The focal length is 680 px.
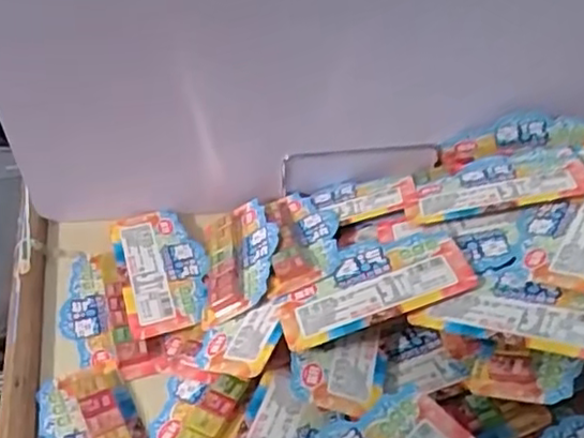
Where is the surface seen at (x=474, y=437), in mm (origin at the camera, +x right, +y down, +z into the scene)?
(123, 148, 474)

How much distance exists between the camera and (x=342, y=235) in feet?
1.933

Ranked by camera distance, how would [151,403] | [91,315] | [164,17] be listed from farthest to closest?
1. [91,315]
2. [151,403]
3. [164,17]

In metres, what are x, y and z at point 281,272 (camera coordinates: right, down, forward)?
(-0.009, 0.043, 0.558)

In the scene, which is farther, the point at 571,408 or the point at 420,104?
the point at 420,104

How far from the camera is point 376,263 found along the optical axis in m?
0.538

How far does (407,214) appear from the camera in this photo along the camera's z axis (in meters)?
0.580

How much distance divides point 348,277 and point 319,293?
0.086 feet

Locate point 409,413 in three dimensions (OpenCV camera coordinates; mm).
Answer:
(80, 133, 476)

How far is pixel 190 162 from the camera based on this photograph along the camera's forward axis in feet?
2.210

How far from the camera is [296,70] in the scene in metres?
0.504

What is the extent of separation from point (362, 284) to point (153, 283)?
0.191 m

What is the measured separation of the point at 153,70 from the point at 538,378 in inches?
13.92

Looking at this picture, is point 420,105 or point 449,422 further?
point 420,105

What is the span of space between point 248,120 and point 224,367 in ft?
0.685

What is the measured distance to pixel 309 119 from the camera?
1.909 ft

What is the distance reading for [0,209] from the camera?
4.392ft

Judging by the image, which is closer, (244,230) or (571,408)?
(571,408)

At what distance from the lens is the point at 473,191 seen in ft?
1.886

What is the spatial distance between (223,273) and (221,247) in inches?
1.52

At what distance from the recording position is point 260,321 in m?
0.535

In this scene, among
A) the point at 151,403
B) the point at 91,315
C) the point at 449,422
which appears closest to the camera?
the point at 449,422

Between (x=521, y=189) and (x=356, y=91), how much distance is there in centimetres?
15.5
